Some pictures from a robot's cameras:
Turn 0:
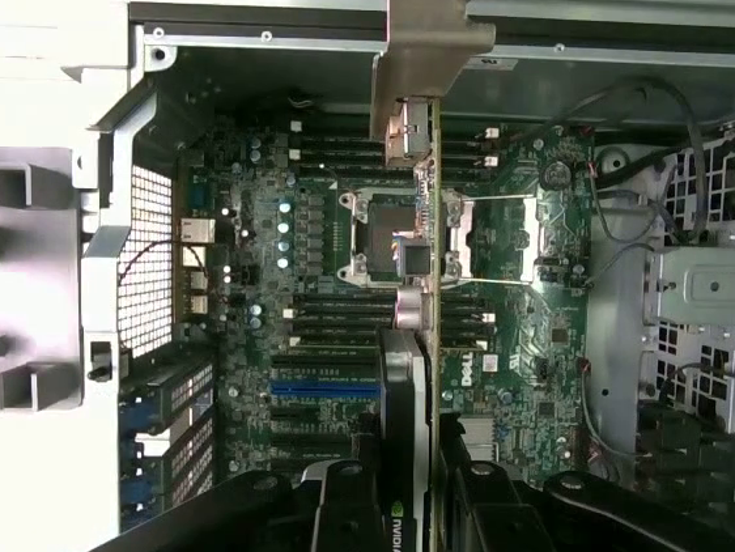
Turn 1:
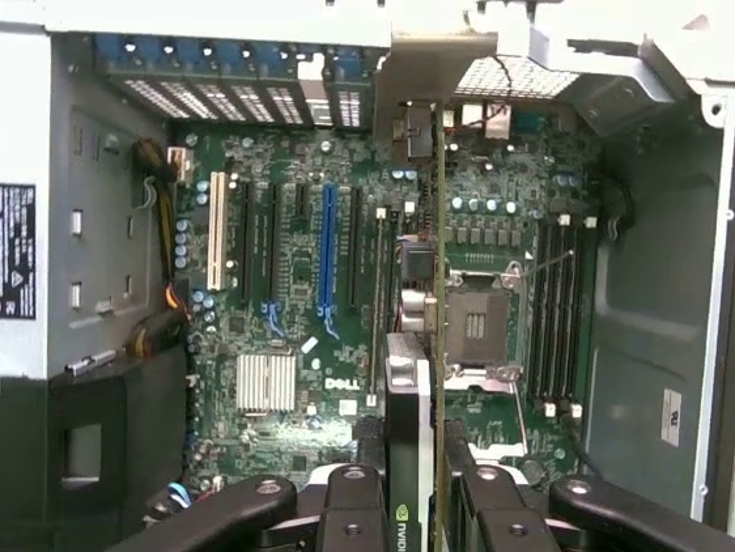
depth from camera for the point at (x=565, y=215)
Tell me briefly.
Roughly 37 cm.

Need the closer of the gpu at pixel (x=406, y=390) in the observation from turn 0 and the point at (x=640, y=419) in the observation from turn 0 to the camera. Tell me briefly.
The closer one is the gpu at pixel (x=406, y=390) in the observation from turn 0.

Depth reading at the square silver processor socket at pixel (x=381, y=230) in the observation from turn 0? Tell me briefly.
Maybe 39 cm.

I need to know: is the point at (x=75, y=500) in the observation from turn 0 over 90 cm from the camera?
no

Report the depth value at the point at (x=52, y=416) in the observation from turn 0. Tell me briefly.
That's 42 cm.

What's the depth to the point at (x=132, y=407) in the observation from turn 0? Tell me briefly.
Looks like 28 cm.

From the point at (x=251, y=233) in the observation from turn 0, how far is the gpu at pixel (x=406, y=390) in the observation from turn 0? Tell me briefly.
Roughly 28 cm in a straight line.

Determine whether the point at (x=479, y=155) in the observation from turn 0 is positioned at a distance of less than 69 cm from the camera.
yes

